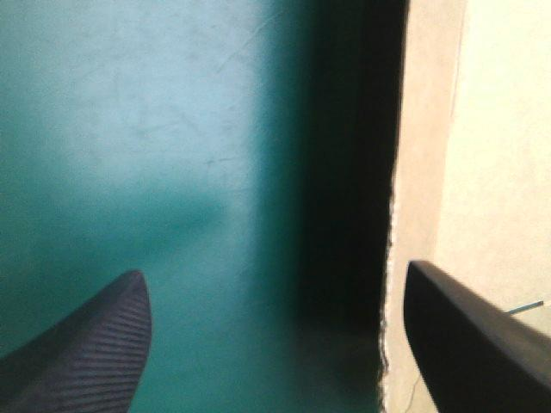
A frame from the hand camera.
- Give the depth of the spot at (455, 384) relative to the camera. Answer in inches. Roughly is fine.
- 4 in
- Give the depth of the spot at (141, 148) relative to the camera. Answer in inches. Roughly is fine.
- 6 in
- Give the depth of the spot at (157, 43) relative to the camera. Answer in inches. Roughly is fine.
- 6 in
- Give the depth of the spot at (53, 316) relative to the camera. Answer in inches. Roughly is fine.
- 6 in
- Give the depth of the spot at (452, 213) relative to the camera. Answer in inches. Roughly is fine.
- 9 in
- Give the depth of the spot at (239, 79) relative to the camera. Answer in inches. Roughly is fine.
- 7 in
